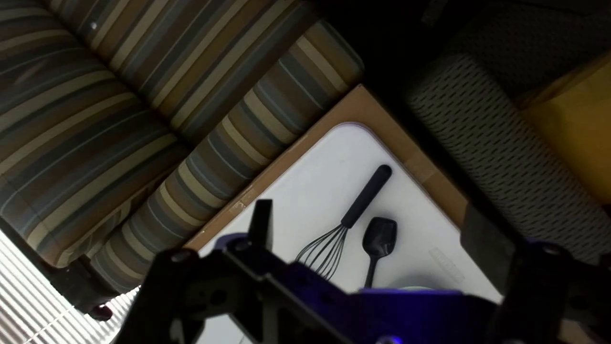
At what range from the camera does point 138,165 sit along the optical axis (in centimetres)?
74.8

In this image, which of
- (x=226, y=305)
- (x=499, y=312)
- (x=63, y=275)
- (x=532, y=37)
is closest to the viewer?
(x=499, y=312)

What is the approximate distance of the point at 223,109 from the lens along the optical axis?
32.86 inches

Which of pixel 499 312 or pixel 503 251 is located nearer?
pixel 499 312

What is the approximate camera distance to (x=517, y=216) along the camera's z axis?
2.070 ft

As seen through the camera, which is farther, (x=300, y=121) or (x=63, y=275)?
(x=63, y=275)

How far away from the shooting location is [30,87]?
0.704 metres

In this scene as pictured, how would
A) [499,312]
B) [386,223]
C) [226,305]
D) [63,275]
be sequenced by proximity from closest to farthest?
[499,312] → [226,305] → [386,223] → [63,275]

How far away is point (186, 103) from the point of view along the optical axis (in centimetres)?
84.8

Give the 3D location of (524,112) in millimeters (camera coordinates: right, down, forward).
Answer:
(392, -109, 629)

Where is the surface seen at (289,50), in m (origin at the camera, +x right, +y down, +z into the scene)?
(-0.029, -0.217, 0.618)

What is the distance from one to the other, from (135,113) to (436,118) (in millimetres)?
644

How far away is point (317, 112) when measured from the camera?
0.632m

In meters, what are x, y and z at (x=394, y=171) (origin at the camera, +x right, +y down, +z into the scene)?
(0.145, -0.003, 0.576)

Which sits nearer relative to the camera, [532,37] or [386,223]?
[386,223]

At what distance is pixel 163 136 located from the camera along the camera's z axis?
2.675 feet

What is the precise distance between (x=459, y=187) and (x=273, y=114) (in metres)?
0.352

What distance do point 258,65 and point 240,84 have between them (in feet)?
0.195

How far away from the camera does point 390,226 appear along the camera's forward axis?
0.566 metres

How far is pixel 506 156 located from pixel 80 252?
0.813 metres

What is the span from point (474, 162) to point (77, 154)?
0.755 meters

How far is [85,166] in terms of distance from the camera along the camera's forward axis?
69.6 centimetres

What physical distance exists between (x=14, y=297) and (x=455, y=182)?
1.217 metres
